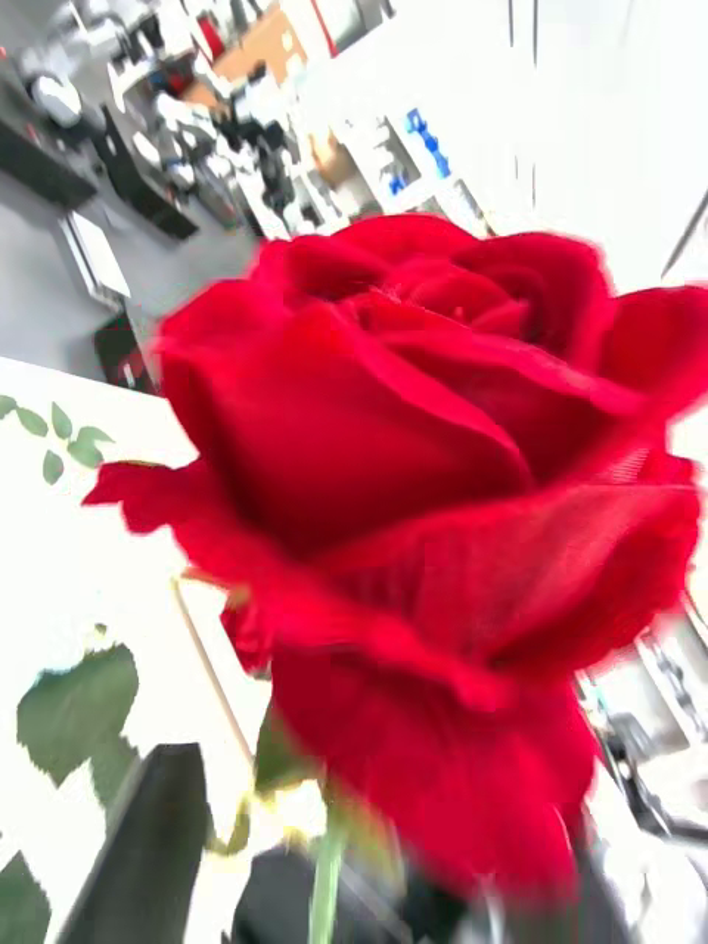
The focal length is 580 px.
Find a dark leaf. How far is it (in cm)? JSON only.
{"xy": [59, 723], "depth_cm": 44.3}
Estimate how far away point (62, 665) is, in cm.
47.1
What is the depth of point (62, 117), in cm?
240.4
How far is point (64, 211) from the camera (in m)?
2.594
